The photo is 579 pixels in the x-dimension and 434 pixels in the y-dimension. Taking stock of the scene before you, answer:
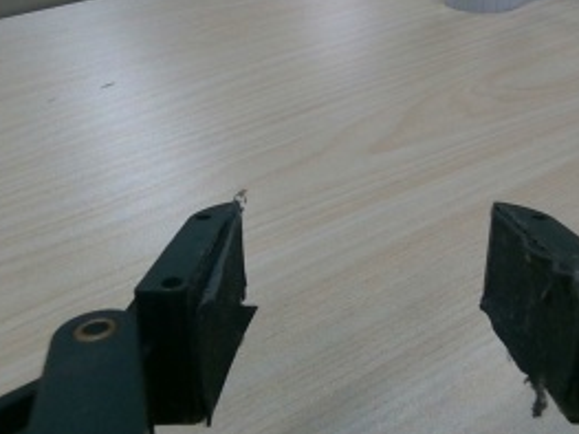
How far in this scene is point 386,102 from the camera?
9.67 inches

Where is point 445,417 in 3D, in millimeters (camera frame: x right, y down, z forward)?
(41, 52, 122)

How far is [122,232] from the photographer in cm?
19.3

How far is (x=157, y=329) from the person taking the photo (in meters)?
0.072

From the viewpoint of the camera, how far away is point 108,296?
0.169 m

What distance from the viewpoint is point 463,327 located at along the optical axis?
0.141m

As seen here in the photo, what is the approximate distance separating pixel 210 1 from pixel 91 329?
39.0 centimetres

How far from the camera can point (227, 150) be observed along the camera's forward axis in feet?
0.752

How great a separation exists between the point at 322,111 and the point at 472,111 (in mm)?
76

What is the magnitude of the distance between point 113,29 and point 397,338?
1.112ft

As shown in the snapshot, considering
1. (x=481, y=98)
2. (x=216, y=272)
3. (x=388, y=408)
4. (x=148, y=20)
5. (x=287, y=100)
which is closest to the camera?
(x=216, y=272)

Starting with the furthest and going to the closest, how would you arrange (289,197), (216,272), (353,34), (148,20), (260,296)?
(148,20), (353,34), (289,197), (260,296), (216,272)

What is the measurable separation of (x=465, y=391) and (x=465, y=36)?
246mm

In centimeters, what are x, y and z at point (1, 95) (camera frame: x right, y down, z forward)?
(-17.6, -7.5, 30.4)

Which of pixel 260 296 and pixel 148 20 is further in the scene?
pixel 148 20

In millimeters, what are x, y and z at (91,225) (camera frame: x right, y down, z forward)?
(-79, 3, 199)

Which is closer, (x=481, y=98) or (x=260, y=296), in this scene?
(x=260, y=296)

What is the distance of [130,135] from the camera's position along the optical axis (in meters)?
0.250

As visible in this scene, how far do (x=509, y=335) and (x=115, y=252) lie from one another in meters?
0.144

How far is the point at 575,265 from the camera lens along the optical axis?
71mm

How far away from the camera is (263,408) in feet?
0.431

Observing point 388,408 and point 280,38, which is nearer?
point 388,408

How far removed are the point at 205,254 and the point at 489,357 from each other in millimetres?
94
